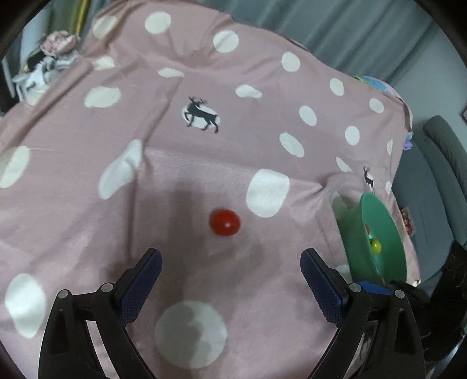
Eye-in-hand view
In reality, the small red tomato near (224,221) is 3.2 centimetres wide.
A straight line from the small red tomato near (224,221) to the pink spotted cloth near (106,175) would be 14.3 centimetres long.
